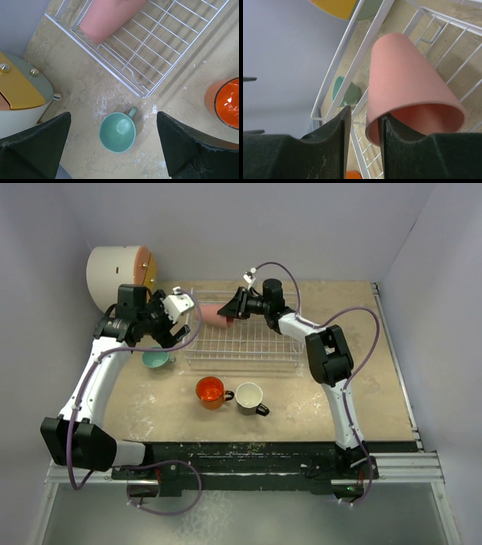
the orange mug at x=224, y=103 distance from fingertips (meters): 0.278
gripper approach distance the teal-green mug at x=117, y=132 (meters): 0.093
